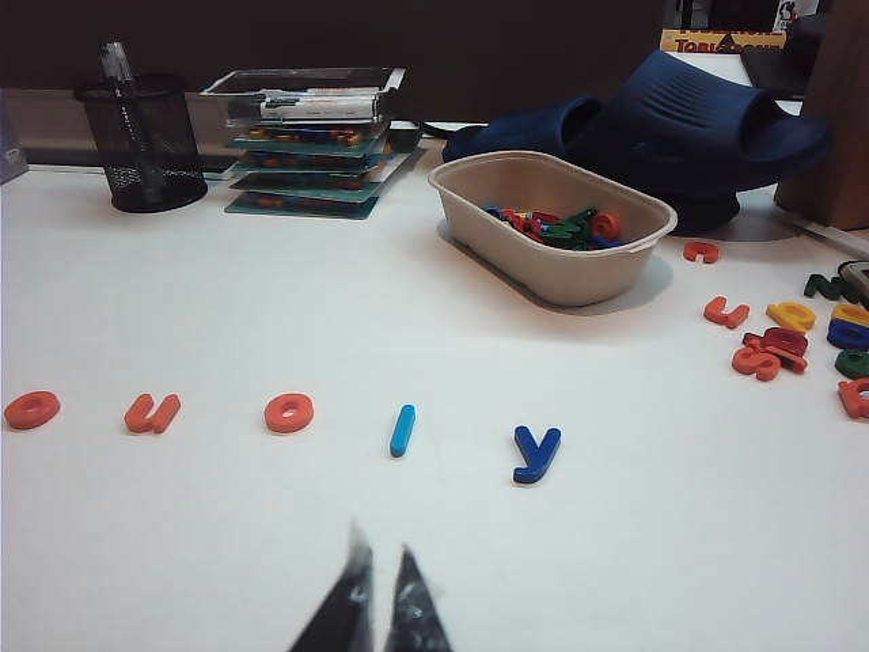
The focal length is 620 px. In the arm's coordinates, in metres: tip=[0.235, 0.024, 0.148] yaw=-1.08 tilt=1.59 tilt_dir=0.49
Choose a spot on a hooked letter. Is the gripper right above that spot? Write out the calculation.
Hooked letter: pixel (152, 413)
Spot straight below the gripper: below the image
Offset right in the image ≈ -0.148 m
Offset up in the image ≈ 0.189 m
Image right, in the arm's axes = (cos(yaw), sin(yaw)) = (cos(-1.08), sin(-1.08)) = (0.471, -0.882)
Image up, in the arm's axes = (-sin(yaw), cos(yaw)) = (0.882, 0.471)
Move = offset right × image right + offset up × image up = -0.148 × (0.471, -0.882) + 0.189 × (0.882, 0.471) = (0.097, 0.220) m
Goal = tip + move = (0.235, 0.024) + (0.097, 0.220) = (0.332, 0.244) m
Length of the move = √(0.097² + 0.220²) = 0.240 m
Lined up (within 0.02 m)? 0.240 ≥ 0.02, so no
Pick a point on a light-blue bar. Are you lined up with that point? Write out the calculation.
Light-blue bar: pixel (402, 429)
Spot straight below the gripper: below the image
Offset right in the image ≈ -0.016 m
Offset up in the image ≈ 0.173 m
Image right, in the arm's axes = (cos(yaw), sin(yaw)) = (cos(-1.08), sin(-1.08)) = (0.471, -0.882)
Image up, in the arm's axes = (-sin(yaw), cos(yaw)) = (0.882, 0.471)
Move = offset right × image right + offset up × image up = -0.016 × (0.471, -0.882) + 0.173 × (0.882, 0.471) = (0.145, 0.096) m
Goal = tip + move = (0.235, 0.024) + (0.145, 0.096) = (0.380, 0.120) m
Length of the move = √(0.145² + 0.096²) = 0.174 m
Lined up (within 0.02 m)? 0.174 ≥ 0.02, so no
